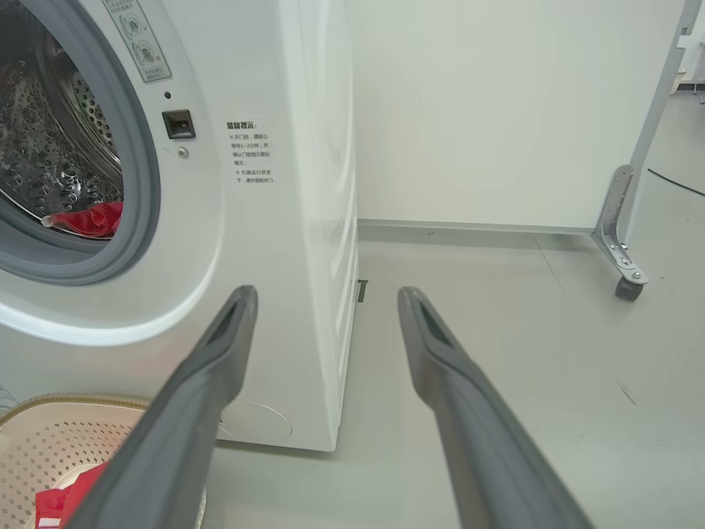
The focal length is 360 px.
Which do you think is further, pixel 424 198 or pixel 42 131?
pixel 424 198

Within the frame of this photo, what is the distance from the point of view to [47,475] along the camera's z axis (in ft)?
1.426

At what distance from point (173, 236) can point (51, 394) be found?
1.048ft

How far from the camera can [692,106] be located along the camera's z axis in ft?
6.920

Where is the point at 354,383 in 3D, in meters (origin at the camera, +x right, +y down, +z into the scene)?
(0.002, 0.204, 0.625)

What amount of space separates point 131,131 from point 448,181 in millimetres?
710

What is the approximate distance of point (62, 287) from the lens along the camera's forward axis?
376mm

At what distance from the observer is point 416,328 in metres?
0.107

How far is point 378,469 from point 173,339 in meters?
0.335

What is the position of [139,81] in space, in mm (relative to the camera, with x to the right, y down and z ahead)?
(-156, -135, 257)

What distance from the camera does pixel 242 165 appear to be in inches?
10.61

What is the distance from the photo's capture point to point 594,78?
0.721 m

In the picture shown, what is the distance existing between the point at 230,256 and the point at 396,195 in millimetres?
638

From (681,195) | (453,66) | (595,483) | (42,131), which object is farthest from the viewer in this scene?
(681,195)

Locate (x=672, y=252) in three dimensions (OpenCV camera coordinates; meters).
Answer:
(0.777, -0.028, 0.948)

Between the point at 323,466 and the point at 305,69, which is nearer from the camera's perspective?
the point at 305,69

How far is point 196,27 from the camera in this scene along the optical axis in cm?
22.3

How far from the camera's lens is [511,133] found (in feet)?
2.595

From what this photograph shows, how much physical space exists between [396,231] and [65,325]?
0.830 metres

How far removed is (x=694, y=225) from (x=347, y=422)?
1106mm

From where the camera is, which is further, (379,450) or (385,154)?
(385,154)

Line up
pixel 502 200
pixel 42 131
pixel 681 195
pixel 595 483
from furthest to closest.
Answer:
pixel 681 195 > pixel 502 200 > pixel 42 131 > pixel 595 483

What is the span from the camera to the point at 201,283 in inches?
13.69
